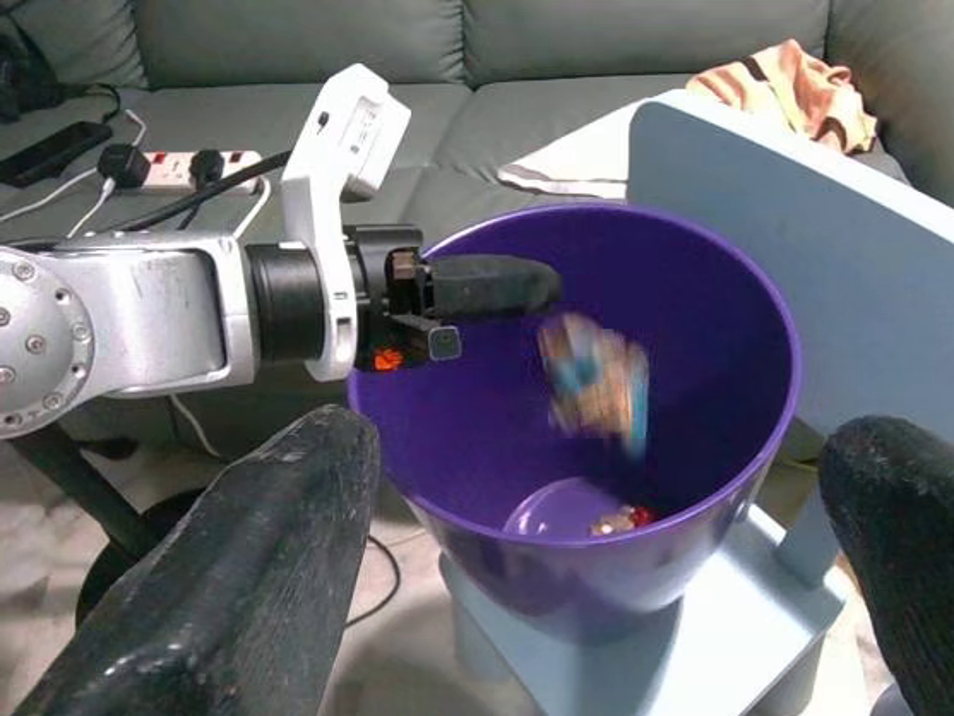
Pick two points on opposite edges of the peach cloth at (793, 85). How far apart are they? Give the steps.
True size ≈ 19.7 cm
Edges: (733, 62), (876, 119)
Apparent size = √((876 - 733)² + (119 - 62)²) = 154 px
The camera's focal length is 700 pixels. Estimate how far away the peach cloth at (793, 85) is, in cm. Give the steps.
Depth = focal length · true size / apparent size = 700 · 19.7 / 154 = 89.5 cm
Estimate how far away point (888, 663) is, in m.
0.09
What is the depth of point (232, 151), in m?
0.88
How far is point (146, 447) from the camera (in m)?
1.06
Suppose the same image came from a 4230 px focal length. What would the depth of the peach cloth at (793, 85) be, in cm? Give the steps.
Depth = focal length · true size / apparent size = 4230 · 19.7 / 154 = 541.1 cm
